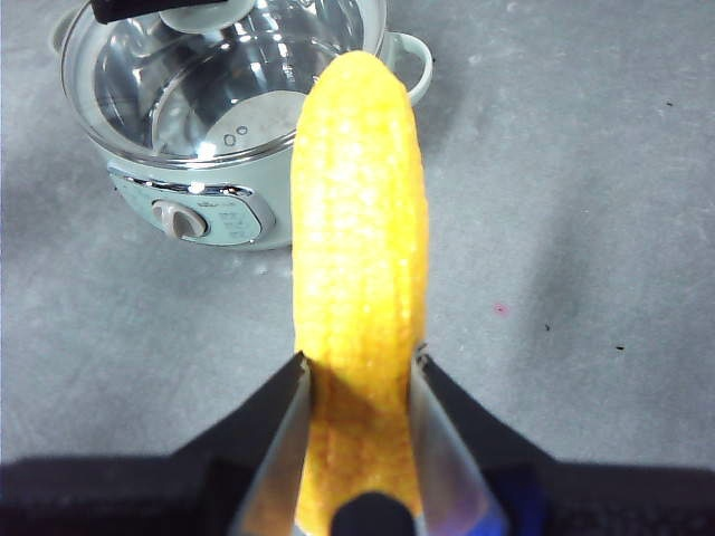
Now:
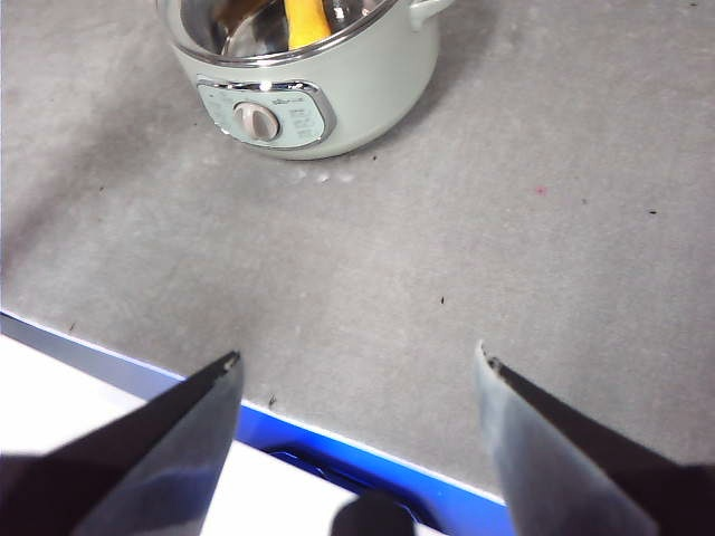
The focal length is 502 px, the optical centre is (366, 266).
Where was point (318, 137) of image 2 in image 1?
[253, 239]
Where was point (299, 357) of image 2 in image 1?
hidden
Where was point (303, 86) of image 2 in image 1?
[235, 191]
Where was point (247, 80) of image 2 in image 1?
[169, 181]
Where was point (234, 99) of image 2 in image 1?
[151, 196]
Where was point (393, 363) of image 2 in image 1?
hidden
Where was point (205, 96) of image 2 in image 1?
[117, 184]
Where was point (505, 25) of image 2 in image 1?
[472, 105]
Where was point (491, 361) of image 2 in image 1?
on the gripper
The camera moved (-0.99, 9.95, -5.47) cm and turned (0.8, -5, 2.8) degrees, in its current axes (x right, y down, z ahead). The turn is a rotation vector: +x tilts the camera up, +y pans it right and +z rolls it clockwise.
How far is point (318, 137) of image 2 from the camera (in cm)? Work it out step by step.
In image 1: (253, 239)
Lens distortion: small
Without the rotation = (253, 239) rotated by (-0.8, 5, -2.8) degrees = (297, 251)
Parallax in y = 251 - 137 = 114 px
Pixels from centre = 251 - 266 = -15 px
Depth = (focal length * move down - pixels from centre * move ahead) / parallax = (502 * 9.95 - (-15) * (-5.47)) / 114 = (4994.9 - 82.05) / 114 = 4912.85 / 114 = 43.1 cm
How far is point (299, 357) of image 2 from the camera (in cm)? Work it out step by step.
In image 1: hidden, so can't triangulate
Estimated depth ≈ 41.7 cm
